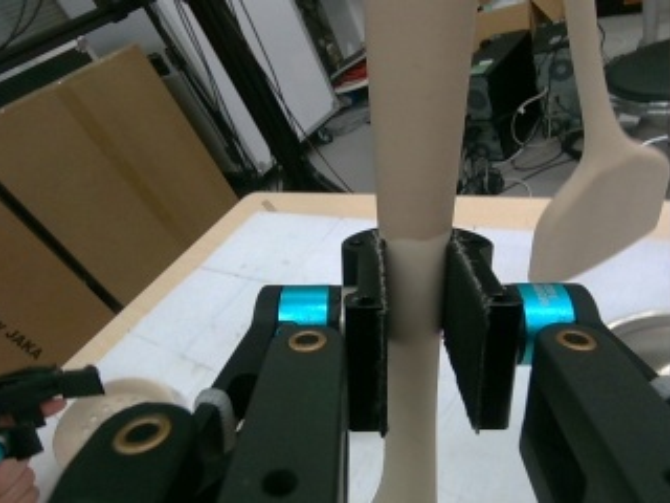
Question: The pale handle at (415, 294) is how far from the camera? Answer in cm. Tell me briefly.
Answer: The depth of the pale handle at (415, 294) is 8.9 centimeters.

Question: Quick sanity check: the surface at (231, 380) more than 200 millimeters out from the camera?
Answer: No.

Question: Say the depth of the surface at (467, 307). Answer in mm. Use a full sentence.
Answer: From the viewpoint of this photo, the surface at (467, 307) is 79 millimeters away.

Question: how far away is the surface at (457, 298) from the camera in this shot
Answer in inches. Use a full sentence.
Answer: The range from the camera to the surface at (457, 298) is 3.3 inches.

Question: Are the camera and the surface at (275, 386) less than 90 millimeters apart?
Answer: Yes.

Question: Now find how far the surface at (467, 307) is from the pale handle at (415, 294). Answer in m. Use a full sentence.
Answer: Measured point to point, the pale handle at (415, 294) and the surface at (467, 307) are 0.013 meters apart.

